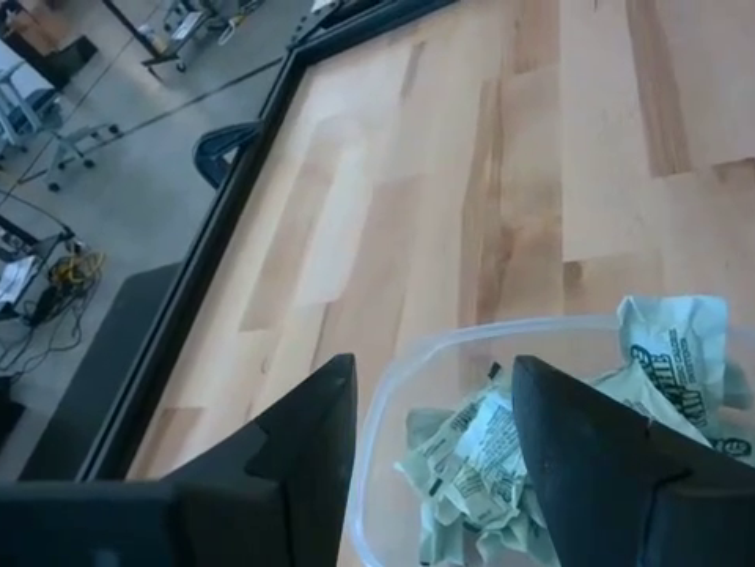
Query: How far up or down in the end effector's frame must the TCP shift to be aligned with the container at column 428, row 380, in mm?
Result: 72 down
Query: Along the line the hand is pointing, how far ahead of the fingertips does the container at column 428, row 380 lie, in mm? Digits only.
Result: 123
